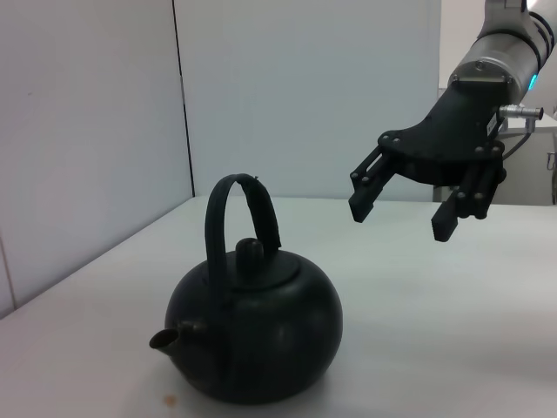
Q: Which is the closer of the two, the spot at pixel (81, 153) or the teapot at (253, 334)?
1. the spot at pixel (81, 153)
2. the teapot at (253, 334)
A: 2.
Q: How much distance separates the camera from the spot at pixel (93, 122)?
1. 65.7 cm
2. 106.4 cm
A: 1.
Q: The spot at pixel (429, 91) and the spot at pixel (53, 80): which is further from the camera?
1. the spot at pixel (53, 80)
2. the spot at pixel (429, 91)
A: 2.
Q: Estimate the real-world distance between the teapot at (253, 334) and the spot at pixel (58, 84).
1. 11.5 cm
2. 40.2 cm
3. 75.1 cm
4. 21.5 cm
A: 2.
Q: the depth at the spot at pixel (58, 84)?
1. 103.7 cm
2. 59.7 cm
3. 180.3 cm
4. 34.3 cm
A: 2.
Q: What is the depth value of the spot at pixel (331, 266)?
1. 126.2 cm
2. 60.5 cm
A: 2.
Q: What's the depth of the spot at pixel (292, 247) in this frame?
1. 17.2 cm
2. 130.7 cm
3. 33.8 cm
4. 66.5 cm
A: 4.
